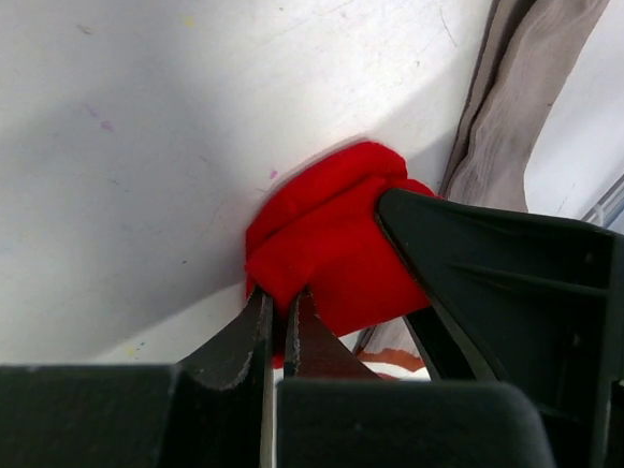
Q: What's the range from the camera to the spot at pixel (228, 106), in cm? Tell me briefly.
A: Estimated at 11.8 cm.
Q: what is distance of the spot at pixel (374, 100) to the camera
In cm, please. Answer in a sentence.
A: It's about 15.5 cm away.
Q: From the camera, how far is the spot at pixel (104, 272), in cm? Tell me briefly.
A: 11.7 cm.
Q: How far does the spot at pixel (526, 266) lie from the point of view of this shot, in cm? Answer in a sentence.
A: It's roughly 14.5 cm from the lens.
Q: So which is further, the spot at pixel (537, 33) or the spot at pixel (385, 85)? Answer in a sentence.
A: I think the spot at pixel (537, 33).
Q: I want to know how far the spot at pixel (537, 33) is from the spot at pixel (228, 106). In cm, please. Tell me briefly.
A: Straight line: 14.2 cm.
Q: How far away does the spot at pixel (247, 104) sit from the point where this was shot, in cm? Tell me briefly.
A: Roughly 12.2 cm.
